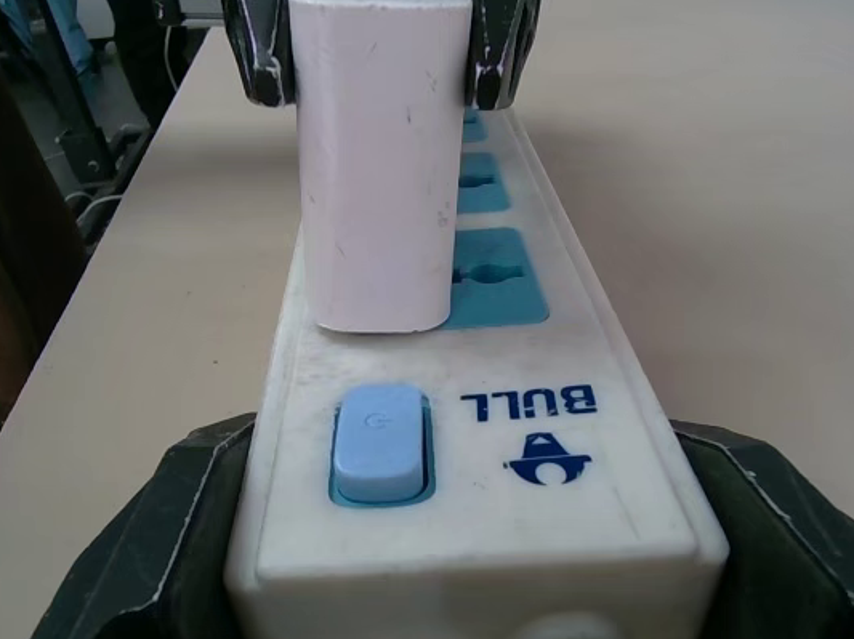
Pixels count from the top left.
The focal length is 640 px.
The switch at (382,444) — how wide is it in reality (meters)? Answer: around 0.011 m
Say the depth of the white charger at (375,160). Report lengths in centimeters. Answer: around 8.6 cm
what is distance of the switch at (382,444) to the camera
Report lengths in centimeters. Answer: around 7.7 cm
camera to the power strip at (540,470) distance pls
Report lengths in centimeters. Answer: around 7.7 cm
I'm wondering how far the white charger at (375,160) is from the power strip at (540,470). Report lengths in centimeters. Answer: around 4.7 cm
